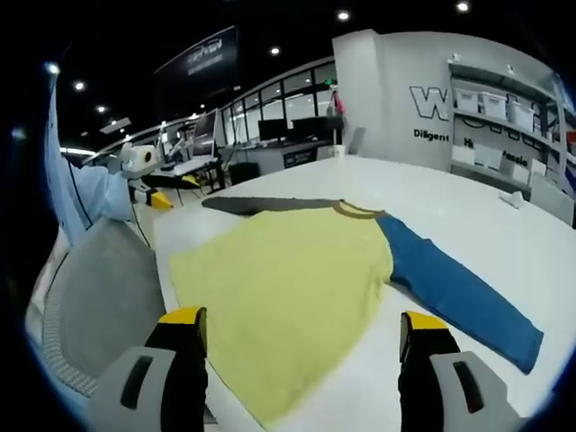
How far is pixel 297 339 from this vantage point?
0.184 m

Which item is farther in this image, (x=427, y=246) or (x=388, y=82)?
(x=388, y=82)

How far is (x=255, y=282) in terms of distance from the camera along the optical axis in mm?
271

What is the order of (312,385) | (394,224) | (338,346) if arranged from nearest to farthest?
1. (312,385)
2. (338,346)
3. (394,224)

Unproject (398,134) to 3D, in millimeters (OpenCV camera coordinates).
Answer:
(1382, -1287, 2184)

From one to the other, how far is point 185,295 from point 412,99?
2.931 meters

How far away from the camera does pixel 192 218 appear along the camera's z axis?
527 mm

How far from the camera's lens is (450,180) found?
2.101 feet

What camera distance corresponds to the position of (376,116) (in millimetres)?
2122

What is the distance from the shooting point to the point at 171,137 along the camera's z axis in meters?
4.412

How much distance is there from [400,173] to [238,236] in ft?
2.365

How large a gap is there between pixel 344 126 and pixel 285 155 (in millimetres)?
1040

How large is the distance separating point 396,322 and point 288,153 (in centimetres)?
239.4

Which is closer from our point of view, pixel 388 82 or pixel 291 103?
pixel 388 82

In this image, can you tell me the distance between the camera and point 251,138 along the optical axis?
17.029 ft

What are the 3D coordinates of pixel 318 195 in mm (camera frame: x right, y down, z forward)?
(55, -91, 564)

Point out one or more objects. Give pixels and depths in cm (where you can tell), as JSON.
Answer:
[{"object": "dark grey sleeve", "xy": [256, 204], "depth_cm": 54.5}, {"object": "blue sleeve", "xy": [459, 292]}, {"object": "brown collar", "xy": [355, 210], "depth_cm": 44.1}]

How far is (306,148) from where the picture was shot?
7.969ft
